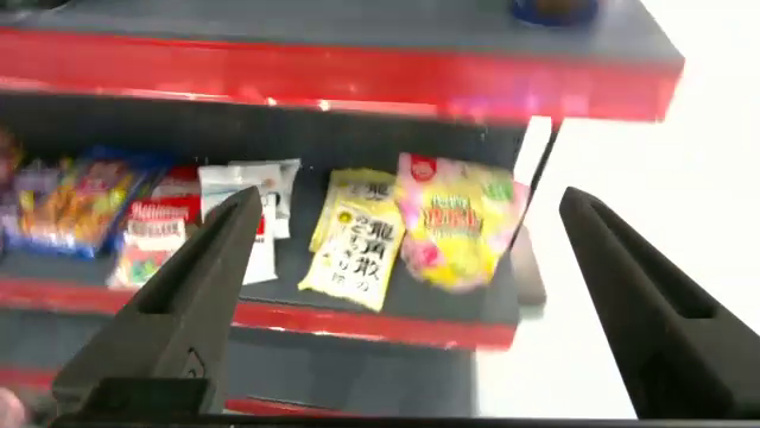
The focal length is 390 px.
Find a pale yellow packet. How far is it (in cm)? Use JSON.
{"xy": [355, 232], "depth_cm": 65.4}
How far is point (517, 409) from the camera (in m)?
1.006
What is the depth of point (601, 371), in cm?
106.7
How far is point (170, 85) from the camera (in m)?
0.282
